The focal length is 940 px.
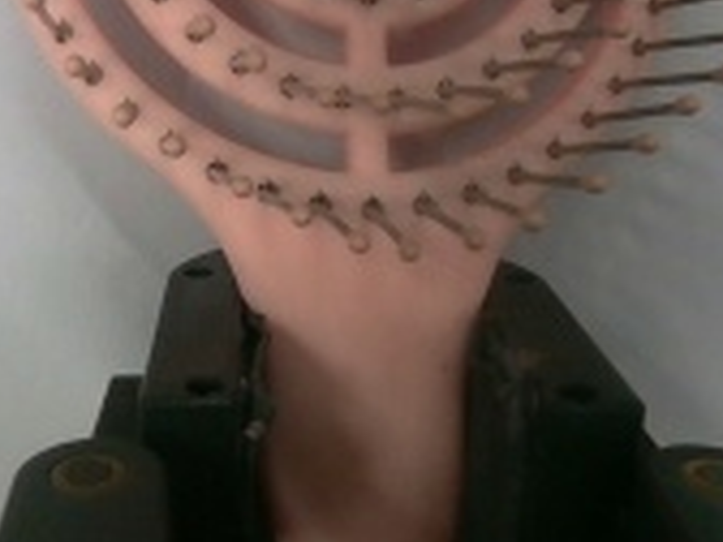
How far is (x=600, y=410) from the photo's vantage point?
0.252ft

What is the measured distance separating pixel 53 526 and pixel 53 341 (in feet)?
0.15

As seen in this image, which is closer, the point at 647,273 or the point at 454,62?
the point at 454,62

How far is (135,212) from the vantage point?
103 millimetres

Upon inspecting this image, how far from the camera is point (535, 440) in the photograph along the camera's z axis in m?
0.08

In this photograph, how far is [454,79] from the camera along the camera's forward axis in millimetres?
83

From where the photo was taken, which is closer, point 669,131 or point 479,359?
point 479,359

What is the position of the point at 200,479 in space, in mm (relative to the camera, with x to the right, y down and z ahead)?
(-13, 17, 74)

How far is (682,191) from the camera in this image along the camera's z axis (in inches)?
4.49

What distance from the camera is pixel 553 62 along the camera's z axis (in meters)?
0.08

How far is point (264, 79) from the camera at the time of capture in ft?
0.27

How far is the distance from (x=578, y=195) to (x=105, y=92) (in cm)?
4.9

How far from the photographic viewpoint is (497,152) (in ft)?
0.28

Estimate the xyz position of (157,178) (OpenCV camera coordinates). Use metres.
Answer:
(-0.020, -0.009, 0.092)

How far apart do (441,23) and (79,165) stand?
0.145 ft

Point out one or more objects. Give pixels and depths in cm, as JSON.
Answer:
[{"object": "hairbrush", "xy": [380, 23], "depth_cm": 8.2}]

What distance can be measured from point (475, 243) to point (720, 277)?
4.4 centimetres
